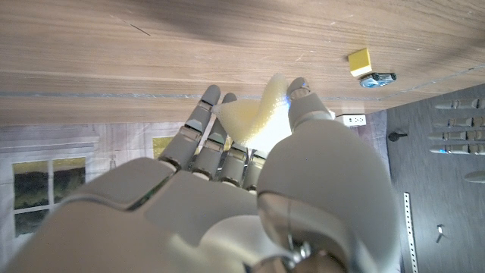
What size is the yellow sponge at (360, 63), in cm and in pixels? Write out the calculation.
True span ~ 3.3 cm
Edges: (356, 51), (363, 73)
Span in pixels = sqrt((363 - 356)**2 + (73 - 51)**2) = 23 px
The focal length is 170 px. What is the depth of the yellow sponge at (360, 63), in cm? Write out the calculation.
Depth = focal length * true span / span in pixels = 170 * 3.3 / 23 = 24.4 cm
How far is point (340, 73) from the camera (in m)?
0.32
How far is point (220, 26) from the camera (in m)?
0.18
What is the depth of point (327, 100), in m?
0.49
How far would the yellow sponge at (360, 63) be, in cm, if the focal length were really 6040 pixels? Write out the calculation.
Depth = focal length * true span / span in pixels = 6040 * 3.3 / 23 = 866.6 cm
